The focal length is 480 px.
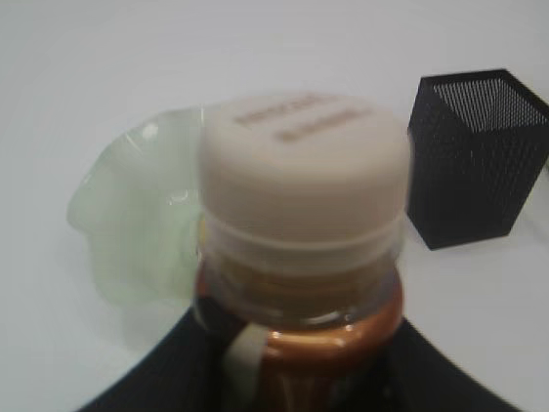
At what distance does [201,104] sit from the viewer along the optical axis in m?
0.50

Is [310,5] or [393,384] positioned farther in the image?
[310,5]

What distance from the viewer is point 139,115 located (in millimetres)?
482

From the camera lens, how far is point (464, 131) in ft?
1.00

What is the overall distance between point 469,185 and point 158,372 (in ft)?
1.01

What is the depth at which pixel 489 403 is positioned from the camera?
0.231 ft

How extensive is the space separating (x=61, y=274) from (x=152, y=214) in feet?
0.24

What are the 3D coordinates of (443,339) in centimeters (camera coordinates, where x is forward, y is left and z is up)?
(31.5, -10.9, -8.6)

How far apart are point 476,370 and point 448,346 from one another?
0.067 feet

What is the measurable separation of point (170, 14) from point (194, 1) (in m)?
0.06

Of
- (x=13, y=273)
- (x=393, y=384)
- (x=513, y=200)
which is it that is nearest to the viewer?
(x=393, y=384)

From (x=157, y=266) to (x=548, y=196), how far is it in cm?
33.7

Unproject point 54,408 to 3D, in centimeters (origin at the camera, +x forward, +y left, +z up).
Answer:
(27.2, 12.0, -11.1)

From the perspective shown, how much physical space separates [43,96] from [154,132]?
0.19 meters

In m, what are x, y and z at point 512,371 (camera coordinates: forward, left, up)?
(0.300, -0.147, -0.102)

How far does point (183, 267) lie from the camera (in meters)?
0.34

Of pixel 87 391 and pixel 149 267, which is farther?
pixel 149 267

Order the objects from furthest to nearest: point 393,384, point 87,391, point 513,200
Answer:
point 513,200 → point 87,391 → point 393,384

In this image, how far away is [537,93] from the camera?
555 millimetres

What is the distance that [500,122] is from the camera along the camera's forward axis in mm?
365

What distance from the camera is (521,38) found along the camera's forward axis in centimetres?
66.2

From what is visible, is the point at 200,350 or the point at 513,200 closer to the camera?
the point at 200,350

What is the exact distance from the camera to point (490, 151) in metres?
0.32
